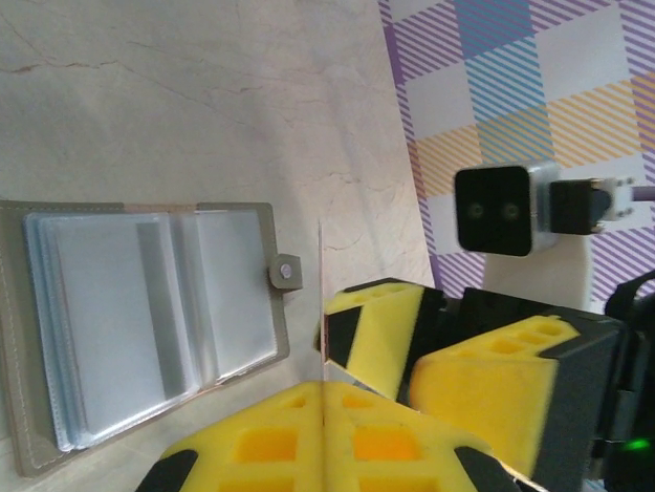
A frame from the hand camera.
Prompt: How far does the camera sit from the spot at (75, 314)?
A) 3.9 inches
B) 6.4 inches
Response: B) 6.4 inches

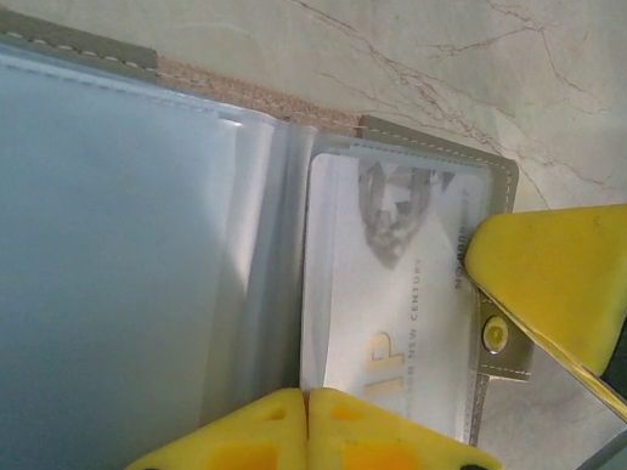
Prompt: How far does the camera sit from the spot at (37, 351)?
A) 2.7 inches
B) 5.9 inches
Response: A) 2.7 inches

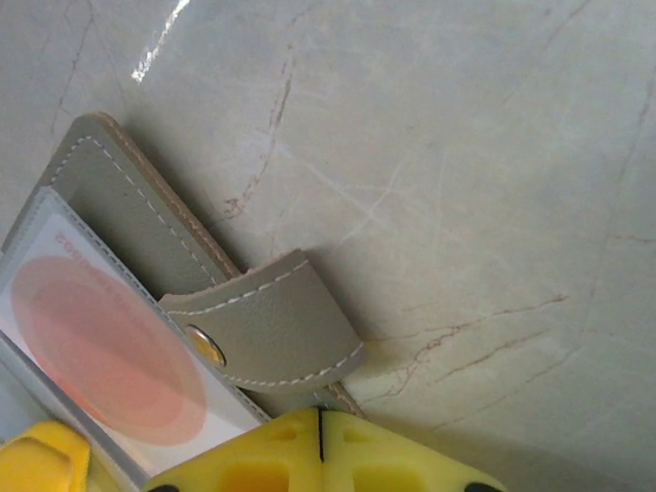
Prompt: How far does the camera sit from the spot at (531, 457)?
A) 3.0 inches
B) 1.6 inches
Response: A) 3.0 inches

